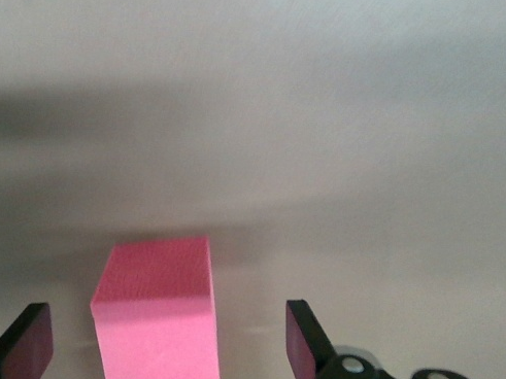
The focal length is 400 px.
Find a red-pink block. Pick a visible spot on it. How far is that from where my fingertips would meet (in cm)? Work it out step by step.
Where the fingertips would meet: at (169, 306), depth ~ 16.4 cm
Red-pink block: at (154, 299), depth ~ 19.3 cm
Ahead = object depth - fingertip depth = 19.3 - 16.4 = 2.9 cm
Right of the fingertips ~ -1.0 cm
Down from the fingertips ~ 0.7 cm
Distance = sqrt(ahead**2 + right**2 + down**2) = sqrt(2.9**2 + (-1.0)**2 + 0.7**2) = 3.1 cm
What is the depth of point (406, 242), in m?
0.248
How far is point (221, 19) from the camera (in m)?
0.209
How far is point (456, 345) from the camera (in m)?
0.272
